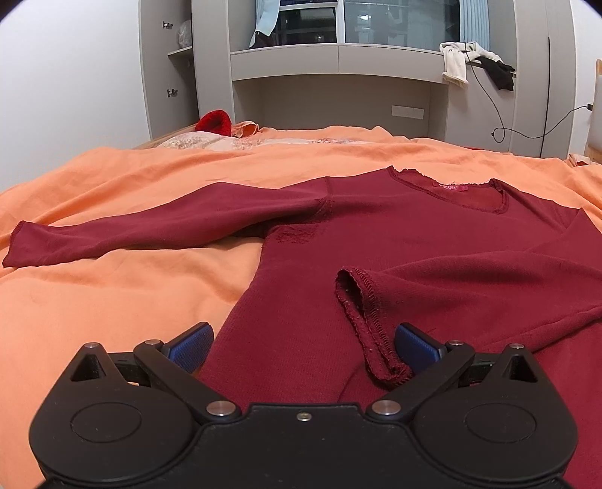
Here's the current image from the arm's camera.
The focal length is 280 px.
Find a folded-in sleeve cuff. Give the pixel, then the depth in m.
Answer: x=367, y=323, 0.152 m
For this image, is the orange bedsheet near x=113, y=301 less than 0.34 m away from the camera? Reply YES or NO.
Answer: YES
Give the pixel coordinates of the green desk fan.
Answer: Not in this picture
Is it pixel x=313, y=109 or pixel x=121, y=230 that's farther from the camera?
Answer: pixel x=313, y=109
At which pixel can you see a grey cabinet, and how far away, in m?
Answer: x=333, y=63, 1.308 m
